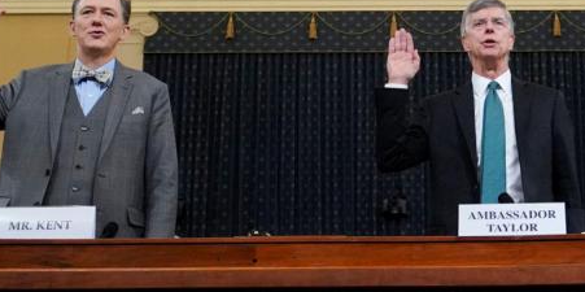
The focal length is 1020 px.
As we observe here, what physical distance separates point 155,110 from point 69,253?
839mm

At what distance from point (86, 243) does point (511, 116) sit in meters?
1.18

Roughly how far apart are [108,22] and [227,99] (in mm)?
5196

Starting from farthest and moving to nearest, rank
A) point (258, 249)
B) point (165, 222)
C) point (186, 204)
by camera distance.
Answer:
point (186, 204) → point (165, 222) → point (258, 249)

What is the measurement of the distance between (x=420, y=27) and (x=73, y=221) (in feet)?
19.5

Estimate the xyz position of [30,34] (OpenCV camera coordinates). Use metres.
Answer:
(-2.01, -0.85, 7.82)

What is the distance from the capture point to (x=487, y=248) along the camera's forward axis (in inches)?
67.7

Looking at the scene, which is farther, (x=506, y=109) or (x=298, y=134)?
(x=298, y=134)

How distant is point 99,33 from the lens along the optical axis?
99.5 inches

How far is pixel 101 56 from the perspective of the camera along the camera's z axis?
2565 millimetres

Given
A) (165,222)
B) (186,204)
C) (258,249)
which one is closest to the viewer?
(258,249)

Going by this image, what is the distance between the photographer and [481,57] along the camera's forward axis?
2.55 m

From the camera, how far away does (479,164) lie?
7.88 feet

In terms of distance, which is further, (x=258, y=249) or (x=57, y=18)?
(x=57, y=18)

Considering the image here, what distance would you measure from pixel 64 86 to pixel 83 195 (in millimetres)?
306

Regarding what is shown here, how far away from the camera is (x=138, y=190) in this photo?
2448 mm

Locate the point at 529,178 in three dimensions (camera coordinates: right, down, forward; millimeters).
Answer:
(548, 75, 2363)

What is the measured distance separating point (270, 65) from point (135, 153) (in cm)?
533

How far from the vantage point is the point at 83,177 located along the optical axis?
2.41 metres

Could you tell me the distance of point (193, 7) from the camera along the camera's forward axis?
25.7ft

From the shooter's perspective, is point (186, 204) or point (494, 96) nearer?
point (494, 96)

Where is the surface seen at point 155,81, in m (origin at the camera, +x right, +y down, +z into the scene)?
(-0.35, -0.17, 2.61)

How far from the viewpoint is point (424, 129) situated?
99.5 inches
